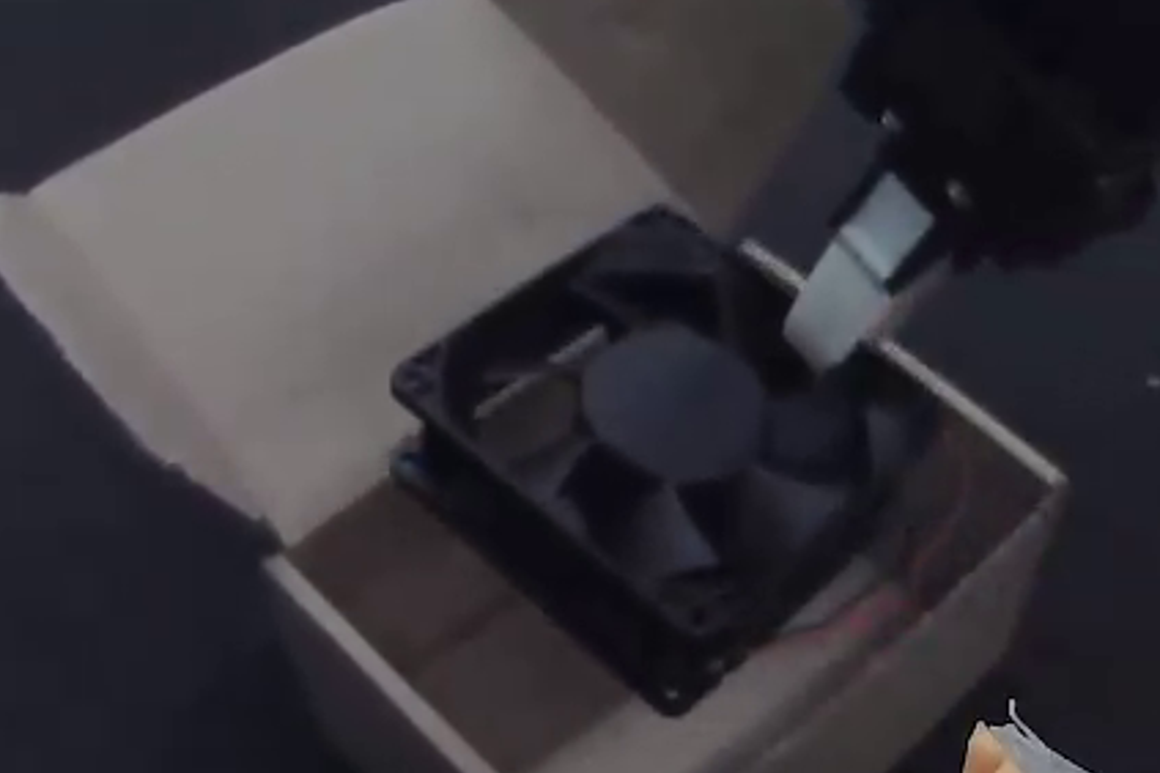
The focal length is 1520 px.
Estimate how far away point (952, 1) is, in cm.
27.9
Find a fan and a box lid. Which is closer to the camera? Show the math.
Fan: pixel (632, 437), depth ≈ 34.3 cm
Box lid: pixel (234, 267), depth ≈ 40.2 cm
Compare the depths: 34.3 < 40.2
Closer: fan
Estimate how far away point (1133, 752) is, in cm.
40.8
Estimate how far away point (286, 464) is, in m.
0.386
